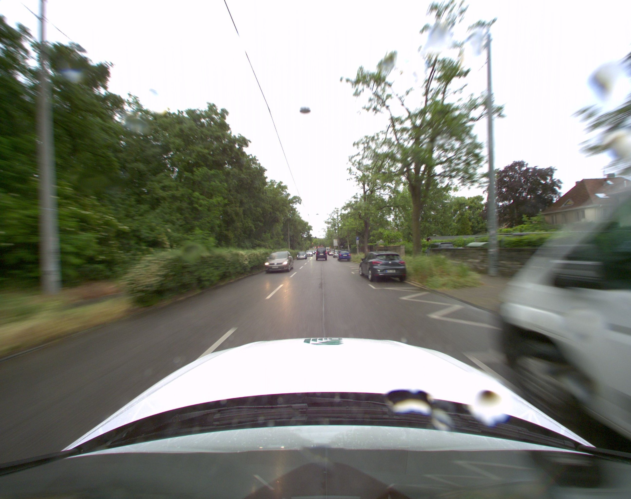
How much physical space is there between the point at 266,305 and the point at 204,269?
4.79 m

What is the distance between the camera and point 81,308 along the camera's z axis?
5728 mm

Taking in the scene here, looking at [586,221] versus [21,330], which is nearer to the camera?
[586,221]

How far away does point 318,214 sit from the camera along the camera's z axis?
40481 millimetres

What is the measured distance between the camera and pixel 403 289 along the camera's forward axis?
8844mm

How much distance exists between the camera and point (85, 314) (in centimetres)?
536

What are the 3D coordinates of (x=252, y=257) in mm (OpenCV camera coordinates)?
(-4765, 668, 16789)

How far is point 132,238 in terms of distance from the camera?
15547mm

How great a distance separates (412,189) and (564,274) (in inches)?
466

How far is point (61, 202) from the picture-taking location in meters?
9.94

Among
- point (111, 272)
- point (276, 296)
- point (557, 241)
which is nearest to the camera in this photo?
point (557, 241)

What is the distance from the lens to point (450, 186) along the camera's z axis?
12982mm

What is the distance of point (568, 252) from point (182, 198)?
78.0ft

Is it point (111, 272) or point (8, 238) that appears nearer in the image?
point (8, 238)

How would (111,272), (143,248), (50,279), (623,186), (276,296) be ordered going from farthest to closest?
(143,248), (111,272), (50,279), (276,296), (623,186)

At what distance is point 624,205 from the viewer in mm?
1615

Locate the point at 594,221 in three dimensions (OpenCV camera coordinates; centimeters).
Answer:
(209, -20, 180)

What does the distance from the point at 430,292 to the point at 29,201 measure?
16.2m

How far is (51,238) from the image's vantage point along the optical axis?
8614mm

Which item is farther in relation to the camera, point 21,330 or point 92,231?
point 92,231

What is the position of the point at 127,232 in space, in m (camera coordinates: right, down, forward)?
(-12.65, -1.01, 15.56)

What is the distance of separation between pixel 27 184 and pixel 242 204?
29.4 meters

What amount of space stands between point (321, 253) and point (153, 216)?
20.9 meters
